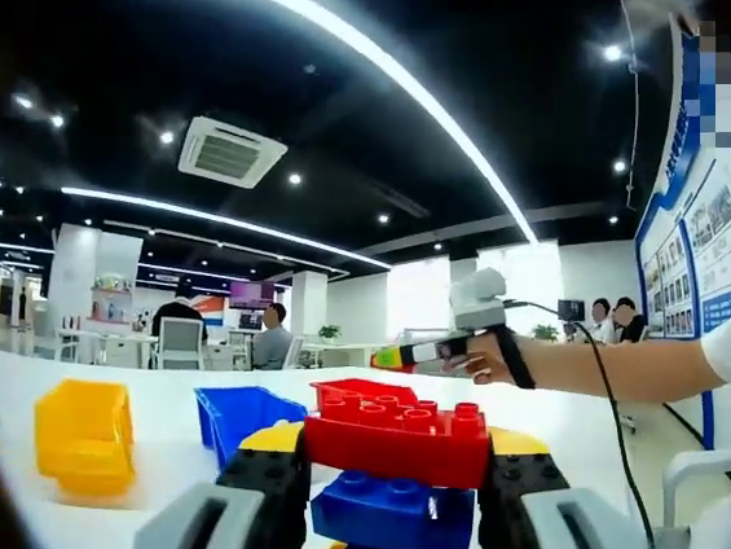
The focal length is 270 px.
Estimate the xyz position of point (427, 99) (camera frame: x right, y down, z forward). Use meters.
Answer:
(0.421, -1.305, 1.674)

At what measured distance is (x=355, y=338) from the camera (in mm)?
5990

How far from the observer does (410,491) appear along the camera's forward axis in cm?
6.7

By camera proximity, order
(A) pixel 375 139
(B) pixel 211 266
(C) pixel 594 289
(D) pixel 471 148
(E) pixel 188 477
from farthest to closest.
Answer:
(B) pixel 211 266 → (C) pixel 594 289 → (A) pixel 375 139 → (D) pixel 471 148 → (E) pixel 188 477

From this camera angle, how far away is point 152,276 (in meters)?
4.877

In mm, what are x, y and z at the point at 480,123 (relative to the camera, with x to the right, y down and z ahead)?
(1071, -1504, 2200)

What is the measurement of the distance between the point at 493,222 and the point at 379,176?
6.782ft

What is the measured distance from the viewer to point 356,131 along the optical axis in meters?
2.478

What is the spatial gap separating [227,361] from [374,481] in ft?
10.552

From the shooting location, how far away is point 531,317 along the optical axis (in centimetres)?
400.6

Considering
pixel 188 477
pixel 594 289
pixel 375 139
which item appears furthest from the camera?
pixel 594 289

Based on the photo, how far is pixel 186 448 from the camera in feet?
0.821

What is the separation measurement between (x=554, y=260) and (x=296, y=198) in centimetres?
433.5

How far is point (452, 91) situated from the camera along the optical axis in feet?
6.120

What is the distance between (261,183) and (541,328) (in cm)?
398.1

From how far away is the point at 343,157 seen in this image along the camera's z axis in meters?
2.897

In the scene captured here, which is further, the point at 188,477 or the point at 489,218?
the point at 489,218

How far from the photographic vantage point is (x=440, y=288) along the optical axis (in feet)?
17.336

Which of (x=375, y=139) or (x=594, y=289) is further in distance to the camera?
(x=594, y=289)

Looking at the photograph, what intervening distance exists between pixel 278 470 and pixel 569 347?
1.088 ft

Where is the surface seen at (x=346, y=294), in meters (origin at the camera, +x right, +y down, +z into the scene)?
(-0.462, 0.475, 6.495)

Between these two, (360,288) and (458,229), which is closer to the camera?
(458,229)

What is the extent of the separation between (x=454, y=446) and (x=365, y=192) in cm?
376.0
